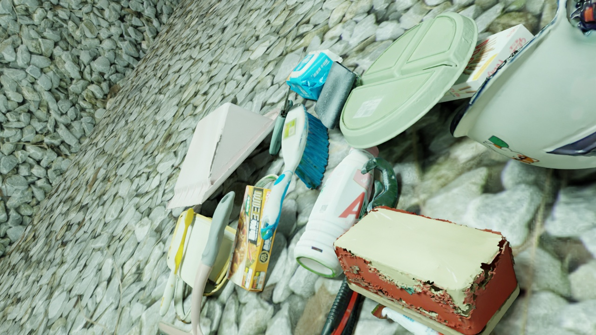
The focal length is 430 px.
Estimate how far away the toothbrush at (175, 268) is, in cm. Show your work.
Edge pixels: (188, 208), (162, 316)
Actual size parallel to the image plane ≈ 19.5 cm
Apparent size = √((188 - 162)² + (316 - 208)²) = 111 px
Distance = focal length · actual size / apparent size = 430 · 19.5 / 111 = 75.5 cm
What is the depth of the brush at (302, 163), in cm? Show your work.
Edge pixels: (301, 104), (269, 238)
Actual size parallel to the image plane ≈ 21.3 cm
Apparent size = √((301 - 269)² + (238 - 104)²) = 138 px
Distance = focal length · actual size / apparent size = 430 · 21.3 / 138 = 66.4 cm
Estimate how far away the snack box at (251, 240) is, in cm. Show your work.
Edge pixels: (265, 188), (245, 290)
Actual size parallel to the image plane ≈ 16.2 cm
Apparent size = √((265 - 245)² + (290 - 188)²) = 104 px
Distance = focal length · actual size / apparent size = 430 · 16.2 / 104 = 67.0 cm
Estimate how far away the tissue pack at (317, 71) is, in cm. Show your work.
Edge pixels: (328, 49), (298, 94)
Actual size parallel to the image plane ≈ 10.6 cm
Apparent size = √((328 - 298)² + (94 - 49)²) = 54 px
Distance = focal length · actual size / apparent size = 430 · 10.6 / 54 = 84.4 cm
